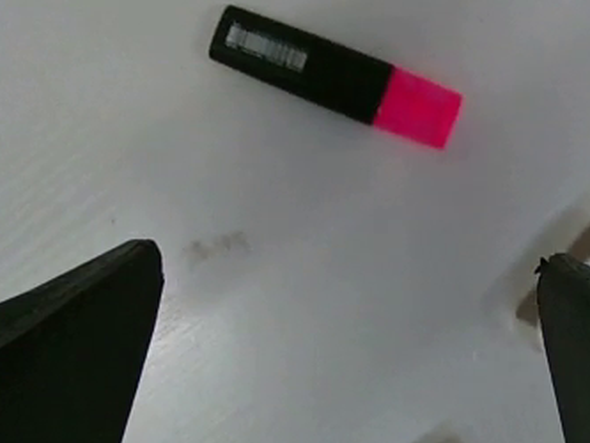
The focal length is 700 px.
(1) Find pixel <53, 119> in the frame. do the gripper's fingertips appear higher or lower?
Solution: lower
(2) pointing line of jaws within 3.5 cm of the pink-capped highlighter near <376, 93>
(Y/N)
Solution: N
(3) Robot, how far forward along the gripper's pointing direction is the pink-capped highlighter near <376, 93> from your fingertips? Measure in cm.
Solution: 12.6 cm
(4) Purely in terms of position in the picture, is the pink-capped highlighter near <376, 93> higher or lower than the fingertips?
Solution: higher
